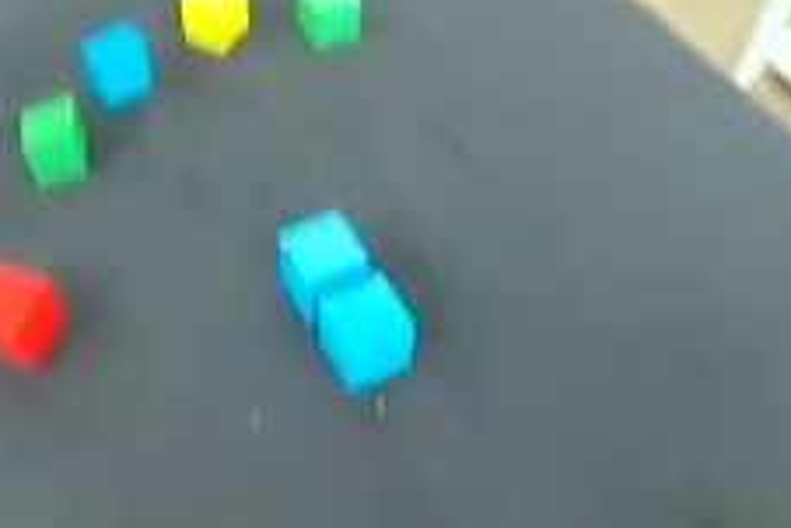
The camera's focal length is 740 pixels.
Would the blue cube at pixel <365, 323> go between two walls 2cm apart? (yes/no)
No

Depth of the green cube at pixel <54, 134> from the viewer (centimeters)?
Around 33.0cm

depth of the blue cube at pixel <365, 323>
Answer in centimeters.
Around 29.4cm

